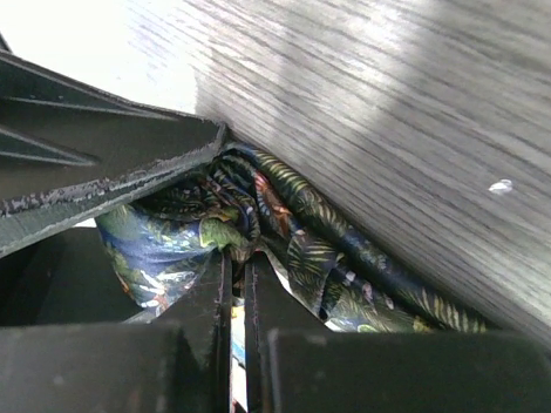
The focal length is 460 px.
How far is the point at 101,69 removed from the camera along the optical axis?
188mm

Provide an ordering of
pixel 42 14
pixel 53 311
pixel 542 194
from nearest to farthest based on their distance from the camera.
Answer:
pixel 542 194, pixel 53 311, pixel 42 14

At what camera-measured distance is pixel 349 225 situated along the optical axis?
0.384 feet

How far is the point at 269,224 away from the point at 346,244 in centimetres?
2.3

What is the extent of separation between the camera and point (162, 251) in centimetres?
13.4

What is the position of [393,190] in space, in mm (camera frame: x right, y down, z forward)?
(25, -3, 97)

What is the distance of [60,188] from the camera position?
11.4cm

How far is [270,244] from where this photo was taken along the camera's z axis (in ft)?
0.436

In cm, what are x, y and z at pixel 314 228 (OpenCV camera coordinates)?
(1.0, 0.6, 12.3)

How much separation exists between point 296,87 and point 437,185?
0.036 metres

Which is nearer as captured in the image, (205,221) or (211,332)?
(211,332)

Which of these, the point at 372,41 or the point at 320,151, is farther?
the point at 320,151

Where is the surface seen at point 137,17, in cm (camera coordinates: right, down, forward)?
(-4.0, -5.5, 13.1)

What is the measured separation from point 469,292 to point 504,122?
0.151 feet

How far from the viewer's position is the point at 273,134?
118mm

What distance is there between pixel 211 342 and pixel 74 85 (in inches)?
3.69

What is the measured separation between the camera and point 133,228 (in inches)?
5.27

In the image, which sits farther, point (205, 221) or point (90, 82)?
point (90, 82)

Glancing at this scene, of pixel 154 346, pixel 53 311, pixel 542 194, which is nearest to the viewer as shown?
pixel 154 346

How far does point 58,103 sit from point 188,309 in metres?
0.083

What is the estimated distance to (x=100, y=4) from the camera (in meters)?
0.145

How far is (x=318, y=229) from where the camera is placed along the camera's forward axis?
4.79 inches
